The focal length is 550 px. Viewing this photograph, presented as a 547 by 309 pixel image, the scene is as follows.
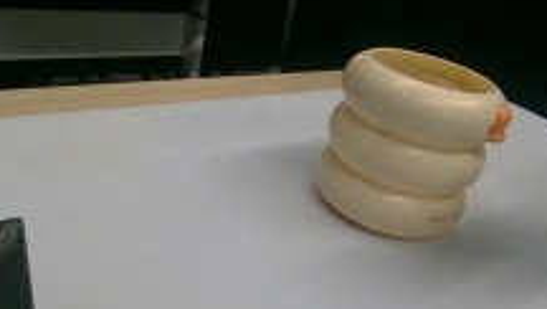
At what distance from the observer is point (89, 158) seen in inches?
14.29

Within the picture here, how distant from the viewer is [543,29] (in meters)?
1.392

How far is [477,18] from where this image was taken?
1.517m

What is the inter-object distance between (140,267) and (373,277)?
0.132m

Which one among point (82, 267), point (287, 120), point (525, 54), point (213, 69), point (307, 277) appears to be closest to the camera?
point (82, 267)

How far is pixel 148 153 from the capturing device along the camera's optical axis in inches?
15.18

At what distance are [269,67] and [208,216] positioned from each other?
239.4 centimetres

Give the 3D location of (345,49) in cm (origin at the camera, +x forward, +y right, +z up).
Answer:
(177.4, 22.4, 32.7)

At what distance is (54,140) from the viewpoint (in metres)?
0.372

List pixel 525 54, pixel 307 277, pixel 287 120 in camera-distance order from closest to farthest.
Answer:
pixel 307 277, pixel 287 120, pixel 525 54

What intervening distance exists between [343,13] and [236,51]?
2.767 ft

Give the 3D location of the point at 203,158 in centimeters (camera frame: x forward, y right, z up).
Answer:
(39.9, -5.1, -0.3)

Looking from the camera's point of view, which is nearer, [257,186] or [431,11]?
[257,186]

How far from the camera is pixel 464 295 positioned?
321 millimetres

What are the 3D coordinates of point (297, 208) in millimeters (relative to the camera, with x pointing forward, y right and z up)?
(364, 16, -36)

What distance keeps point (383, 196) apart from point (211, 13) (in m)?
2.107

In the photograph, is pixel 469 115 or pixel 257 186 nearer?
pixel 469 115

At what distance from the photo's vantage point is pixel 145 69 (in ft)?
6.553

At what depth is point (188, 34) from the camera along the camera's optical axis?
195.5 cm

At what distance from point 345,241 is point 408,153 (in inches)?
2.61

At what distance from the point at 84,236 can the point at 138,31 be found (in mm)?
1663

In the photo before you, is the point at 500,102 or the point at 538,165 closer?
the point at 500,102

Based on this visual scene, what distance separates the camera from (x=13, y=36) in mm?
1604
